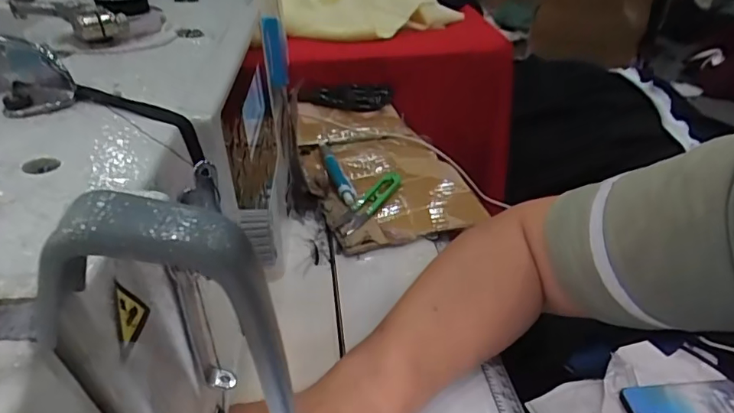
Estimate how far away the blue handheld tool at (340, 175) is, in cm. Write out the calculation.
Edge pixels: (320, 144), (354, 205)
Actual size across the line of sight ≈ 7.4 cm
Apparent size = √((354 - 320)² + (205 - 144)²) = 70 px
Focal length ≈ 510 px
Distance from the camera = focal length × actual size / apparent size = 510 × 7.4 / 70 = 53.9 cm
